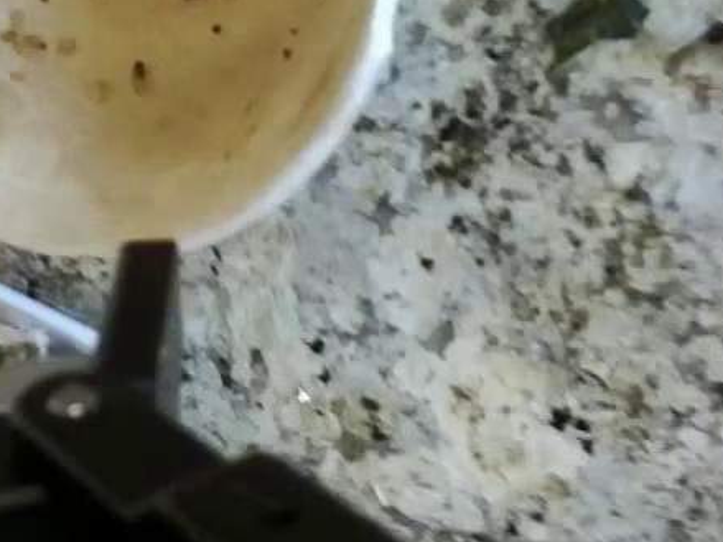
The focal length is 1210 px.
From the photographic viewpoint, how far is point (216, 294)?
376mm

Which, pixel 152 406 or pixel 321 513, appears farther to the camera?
pixel 152 406

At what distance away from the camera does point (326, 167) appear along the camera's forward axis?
340mm

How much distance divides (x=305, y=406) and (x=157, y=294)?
0.798 feet

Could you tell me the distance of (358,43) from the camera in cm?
25.0

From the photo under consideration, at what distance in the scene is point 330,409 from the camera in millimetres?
378

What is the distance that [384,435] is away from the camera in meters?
0.373

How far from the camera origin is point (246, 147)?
289 millimetres

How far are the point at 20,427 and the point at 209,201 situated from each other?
183mm

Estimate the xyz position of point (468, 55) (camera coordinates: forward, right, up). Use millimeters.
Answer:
(308, 27, 55)

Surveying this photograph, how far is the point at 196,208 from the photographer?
0.294 metres

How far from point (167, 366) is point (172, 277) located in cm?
1.8

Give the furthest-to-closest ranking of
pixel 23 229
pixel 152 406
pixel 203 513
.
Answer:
pixel 23 229 > pixel 152 406 > pixel 203 513

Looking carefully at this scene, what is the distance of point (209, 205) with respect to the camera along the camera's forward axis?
29.0cm

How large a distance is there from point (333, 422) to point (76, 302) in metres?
0.097

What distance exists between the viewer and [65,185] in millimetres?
323

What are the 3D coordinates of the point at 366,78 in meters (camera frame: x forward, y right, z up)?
(0.254, 0.001, 0.041)

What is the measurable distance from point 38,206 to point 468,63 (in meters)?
0.121

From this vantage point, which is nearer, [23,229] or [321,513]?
[321,513]

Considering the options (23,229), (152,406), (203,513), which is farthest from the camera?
(23,229)

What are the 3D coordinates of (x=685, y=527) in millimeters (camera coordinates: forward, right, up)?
(345, 89, -70)

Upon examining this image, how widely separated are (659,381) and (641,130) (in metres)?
0.070
